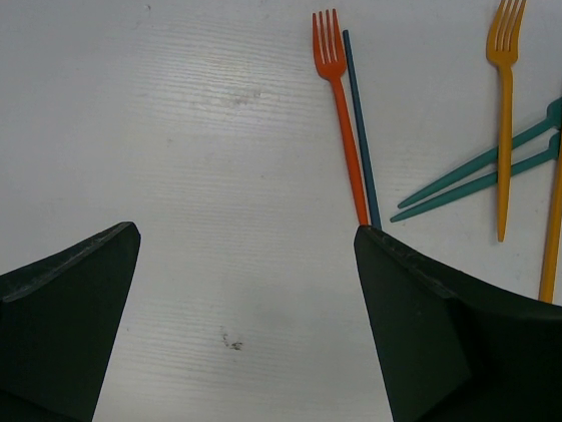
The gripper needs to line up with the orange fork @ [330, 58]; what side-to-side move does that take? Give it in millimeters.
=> 57 mm right
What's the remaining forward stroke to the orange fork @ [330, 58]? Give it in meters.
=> Around 0.179 m
